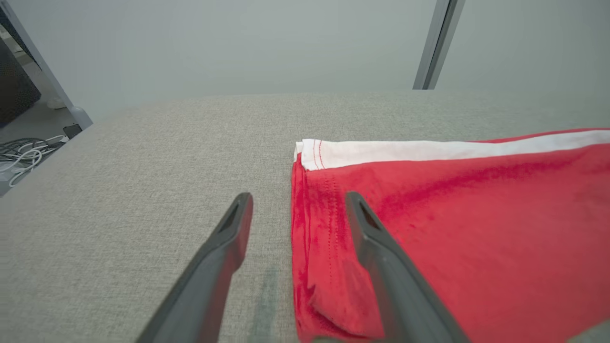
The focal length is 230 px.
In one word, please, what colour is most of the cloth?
Red
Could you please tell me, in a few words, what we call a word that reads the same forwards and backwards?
A palindrome
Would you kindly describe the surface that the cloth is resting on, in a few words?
A flat, speckled grey surface
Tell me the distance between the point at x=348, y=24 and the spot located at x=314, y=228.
55.4 cm
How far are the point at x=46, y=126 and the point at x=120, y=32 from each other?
99.1 cm
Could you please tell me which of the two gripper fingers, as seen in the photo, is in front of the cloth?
The right one
